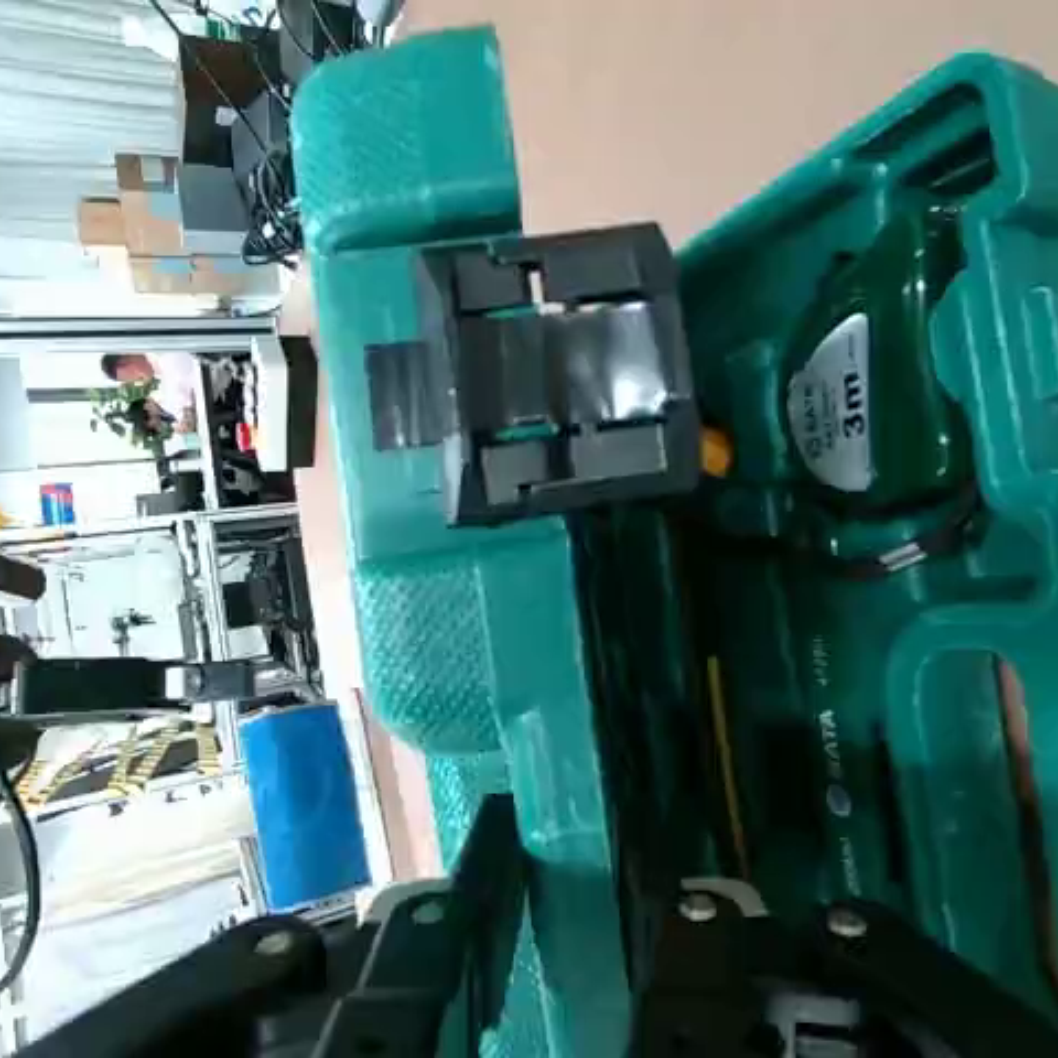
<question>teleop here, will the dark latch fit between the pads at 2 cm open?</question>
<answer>no</answer>
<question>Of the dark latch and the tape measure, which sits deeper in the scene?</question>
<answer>the tape measure</answer>
